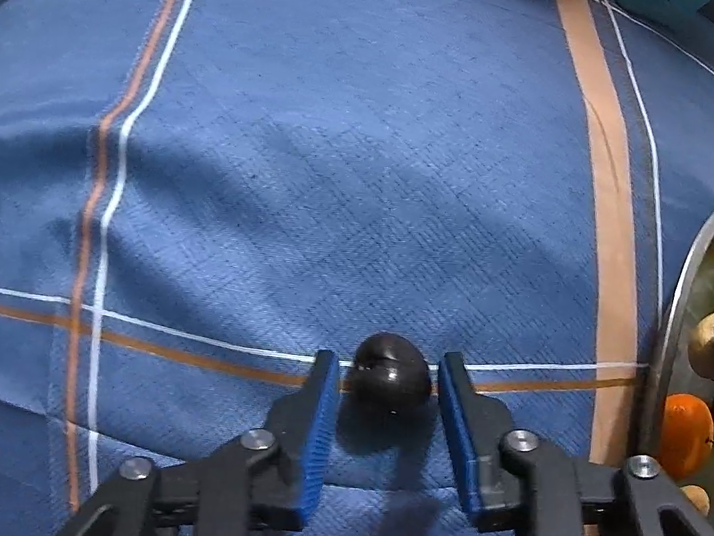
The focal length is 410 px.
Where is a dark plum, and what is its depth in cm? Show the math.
Pixel: (393, 372)
Edges: (379, 412), (405, 338)
Apparent size = √((405 - 379)² + (412 - 338)²) = 78 px
Actual size ≈ 2.4 cm
Distance = focal length · actual size / apparent size = 410 · 2.4 / 78 = 12.6 cm
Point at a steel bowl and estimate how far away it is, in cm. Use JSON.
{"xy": [672, 319], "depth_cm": 12.8}
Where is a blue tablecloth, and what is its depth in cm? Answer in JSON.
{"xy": [311, 131], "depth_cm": 14.5}
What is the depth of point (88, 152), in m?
0.126
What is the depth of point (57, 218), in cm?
12.1
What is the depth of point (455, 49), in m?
0.167
